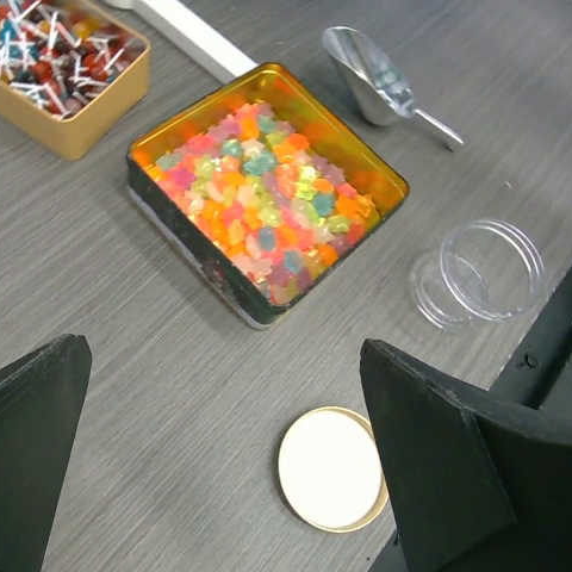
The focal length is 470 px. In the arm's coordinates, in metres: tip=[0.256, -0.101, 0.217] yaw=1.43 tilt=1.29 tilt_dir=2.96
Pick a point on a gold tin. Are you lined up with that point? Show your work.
Gold tin: pixel (72, 134)
Spot straight below the gripper: (181, 425)
Error right in the image ≈ -0.097 m
Error up in the image ≈ 0.211 m
Image right, in the arm's axes = (cos(yaw), sin(yaw)) = (cos(1.43), sin(1.43)) = (0.140, 0.990)
Image up, in the arm's axes = (-sin(yaw), cos(yaw)) = (-0.990, 0.140)
Move = error right * image right + error up * image up = -0.097 * (0.140, 0.990) + 0.211 * (-0.990, 0.140) = (-0.222, -0.066) m
Target = tip + move = (0.256, -0.101) + (-0.222, -0.066) = (0.034, -0.167) m
Distance to move = sqrt((-0.222)^2 + (-0.066)^2) = 0.232 m
Lined up (within 0.02 m)? 0.232 >= 0.02, so no
